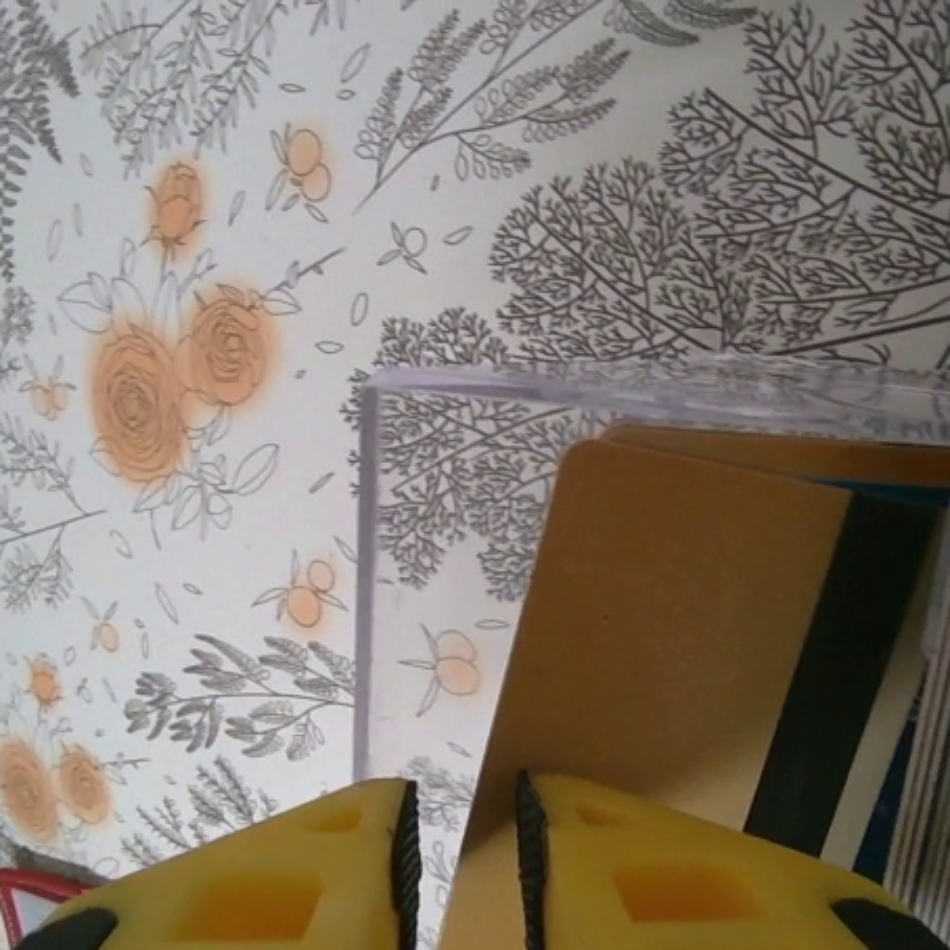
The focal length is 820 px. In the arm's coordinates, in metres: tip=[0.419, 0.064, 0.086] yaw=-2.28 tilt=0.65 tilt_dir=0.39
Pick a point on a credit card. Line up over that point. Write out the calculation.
Credit card: at (683, 628)
Going straight down, the gripper lands at: (481, 801)
Offset right in the picture ≈ 0.019 m
Offset up in the picture ≈ 0.022 m
Picture right, in the arm's axes = (cos(yaw), sin(yaw)) = (cos(-2.28), sin(-2.28)) = (-0.651, -0.759)
Picture up, in the arm's axes = (-sin(yaw), cos(yaw)) = (0.759, -0.651)
Move = offset right × picture right + offset up × picture up = 0.019 × (-0.651, -0.759) + 0.022 × (0.759, -0.651) = (0.004, -0.029) m
Target = tip + move = (0.419, 0.064) + (0.004, -0.029) = (0.423, 0.035) m
Distance to move = √(0.004² + (-0.029)²) = 0.029 m
Lined up already (within 0.02 m)? 0.029 ≥ 0.02, so no
